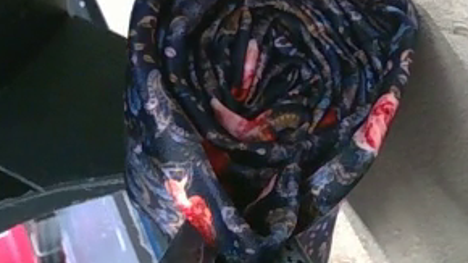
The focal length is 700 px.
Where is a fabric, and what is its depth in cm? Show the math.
Location: (271, 34)
Endpoints: (129, 29), (378, 147)
Apparent size = √((378 − 129)² + (147 − 29)²) = 276 px
Actual size ≈ 5.2 cm
Distance = focal length × actual size ÷ apparent size = 700 × 5.2 ÷ 276 = 13.2 cm
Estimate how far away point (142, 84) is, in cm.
13.0
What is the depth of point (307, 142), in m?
0.128
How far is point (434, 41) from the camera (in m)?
0.139
